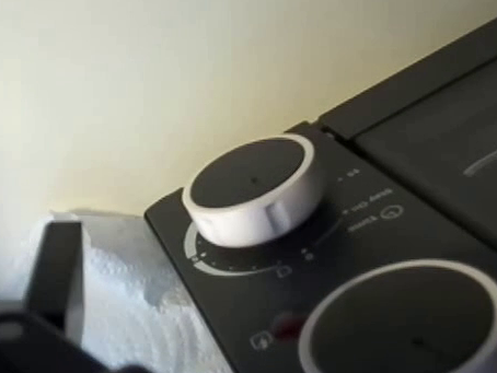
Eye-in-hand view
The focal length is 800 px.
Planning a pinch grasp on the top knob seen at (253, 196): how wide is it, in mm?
38 mm
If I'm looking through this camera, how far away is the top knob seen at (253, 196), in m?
0.224 m
